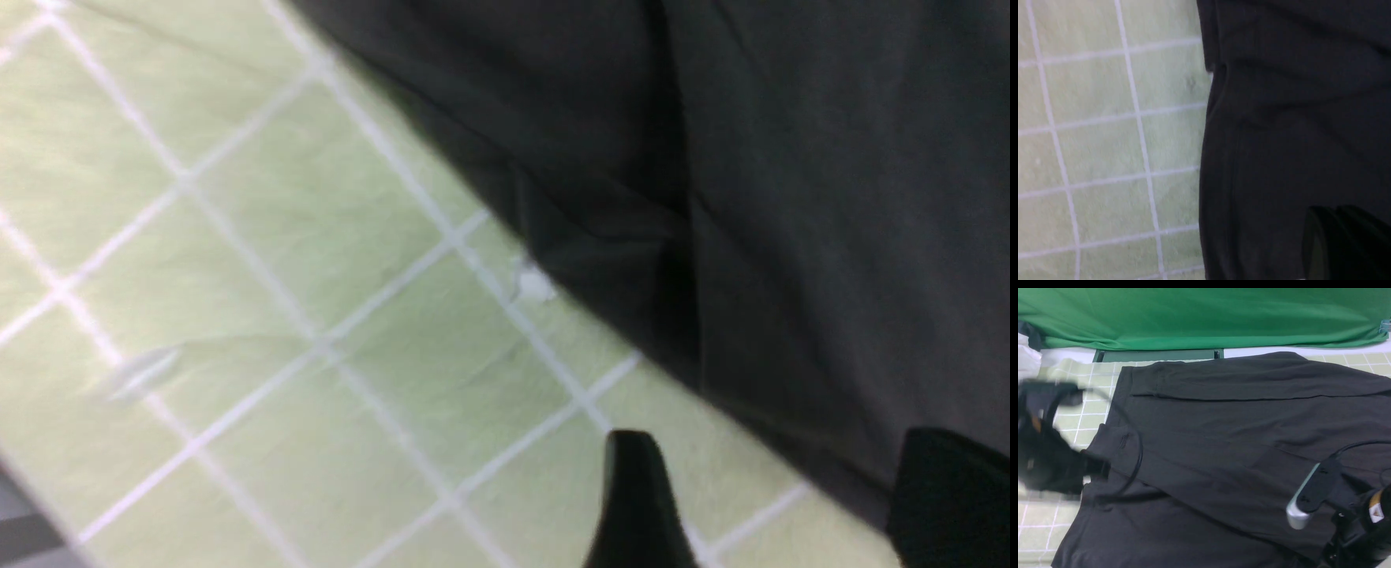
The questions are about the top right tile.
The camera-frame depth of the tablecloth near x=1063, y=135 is 20.4 centimeters.
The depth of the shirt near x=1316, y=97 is 21.1 centimeters.
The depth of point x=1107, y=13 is 20.0 centimeters.
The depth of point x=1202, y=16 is 20.3 centimeters.
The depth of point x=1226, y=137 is 20.9 centimeters.
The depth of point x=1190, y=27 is 20.4 centimeters.
